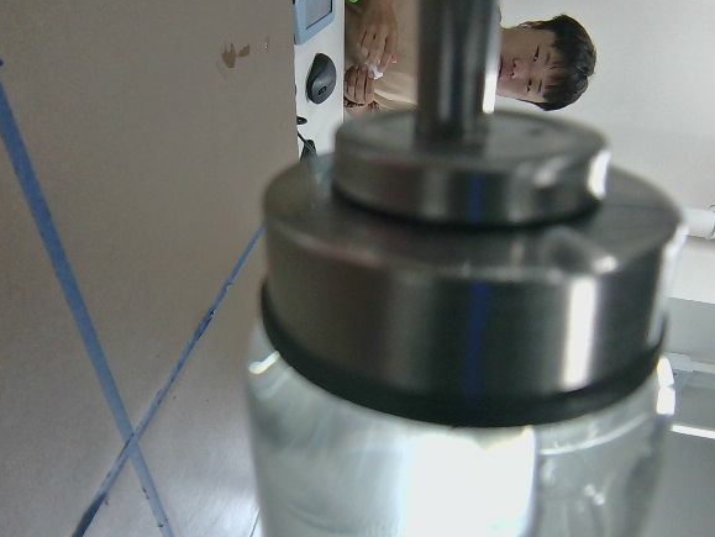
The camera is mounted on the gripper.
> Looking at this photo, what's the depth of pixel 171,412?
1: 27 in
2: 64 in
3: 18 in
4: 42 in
3
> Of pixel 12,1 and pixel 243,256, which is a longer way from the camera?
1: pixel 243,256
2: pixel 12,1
1
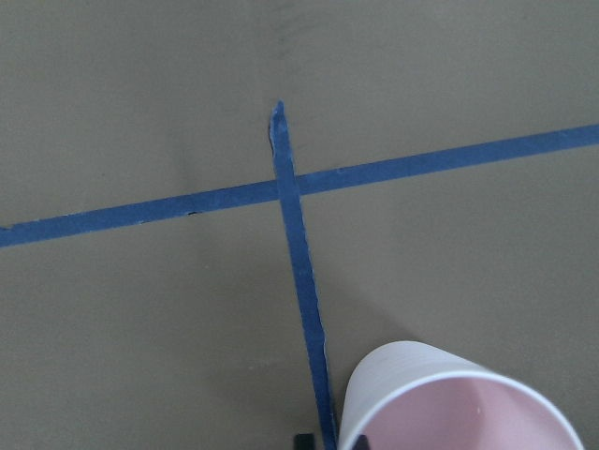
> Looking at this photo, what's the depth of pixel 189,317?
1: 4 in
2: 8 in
2
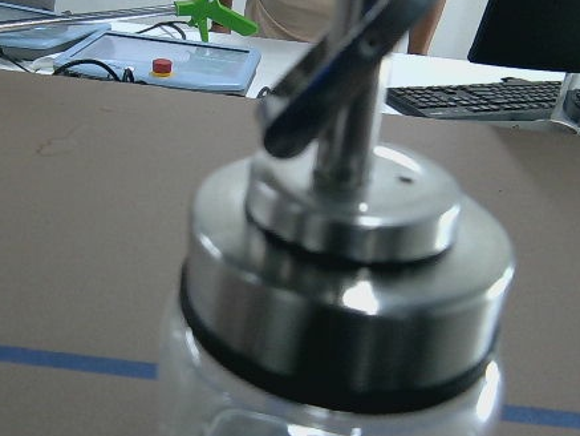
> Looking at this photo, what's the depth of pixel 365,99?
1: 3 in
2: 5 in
1
